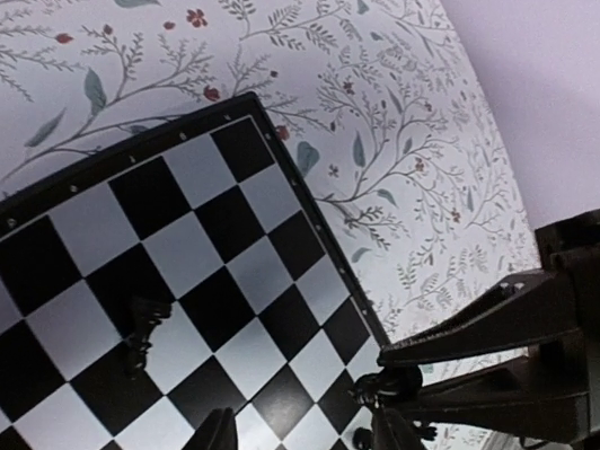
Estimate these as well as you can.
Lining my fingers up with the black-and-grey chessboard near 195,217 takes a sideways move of 2.1in to the left.
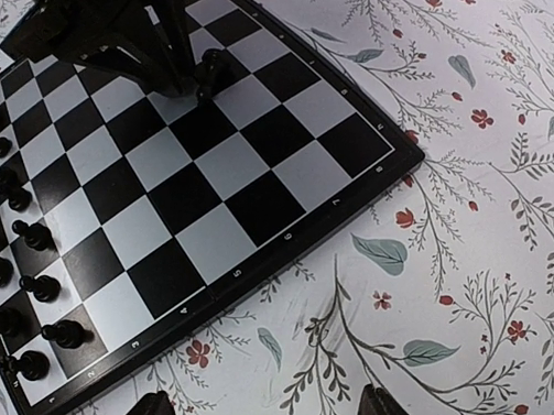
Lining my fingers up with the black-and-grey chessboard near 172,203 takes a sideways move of 1.9in to the left.
